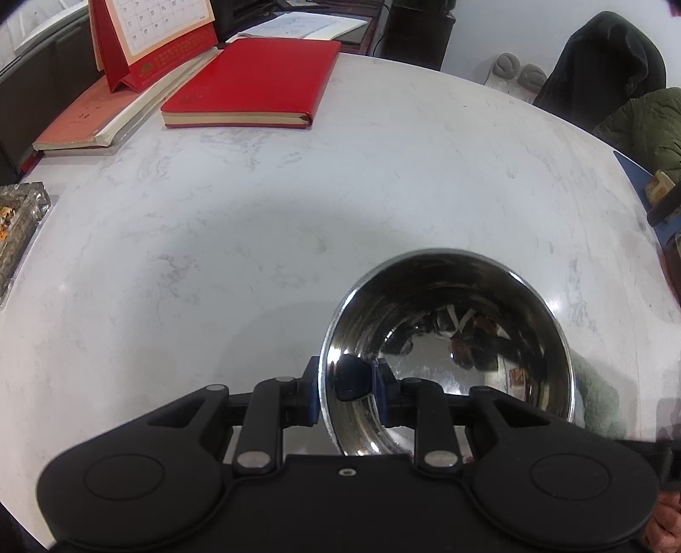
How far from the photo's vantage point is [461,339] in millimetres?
171

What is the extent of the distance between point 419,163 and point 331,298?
163 mm

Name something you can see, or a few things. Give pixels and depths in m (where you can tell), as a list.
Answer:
- cloth (596, 395): 0.186 m
- shiny steel bowl (451, 352): 0.172 m
- desk calendar (149, 38)
- pink book (98, 119)
- white marble table (255, 221): 0.226 m
- glass ashtray (17, 221)

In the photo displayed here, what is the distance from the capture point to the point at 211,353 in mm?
180

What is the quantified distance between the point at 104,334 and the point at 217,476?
191 mm

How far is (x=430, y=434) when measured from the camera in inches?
2.75

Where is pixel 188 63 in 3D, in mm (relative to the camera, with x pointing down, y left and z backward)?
(-319, 220, -308)

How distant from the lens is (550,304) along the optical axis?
219mm

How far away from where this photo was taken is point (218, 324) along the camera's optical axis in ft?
0.617

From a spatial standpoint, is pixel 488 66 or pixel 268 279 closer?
pixel 268 279

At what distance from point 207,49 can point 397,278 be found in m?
0.459

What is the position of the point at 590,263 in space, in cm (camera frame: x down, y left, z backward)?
(-3.0, -23.8, -24.5)

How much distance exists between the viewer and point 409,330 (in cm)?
17.2

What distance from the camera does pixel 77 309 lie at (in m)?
0.178

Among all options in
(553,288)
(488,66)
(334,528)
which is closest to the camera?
(334,528)

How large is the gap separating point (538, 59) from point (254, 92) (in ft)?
6.156

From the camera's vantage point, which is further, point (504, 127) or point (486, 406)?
point (504, 127)

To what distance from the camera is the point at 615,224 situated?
282 mm
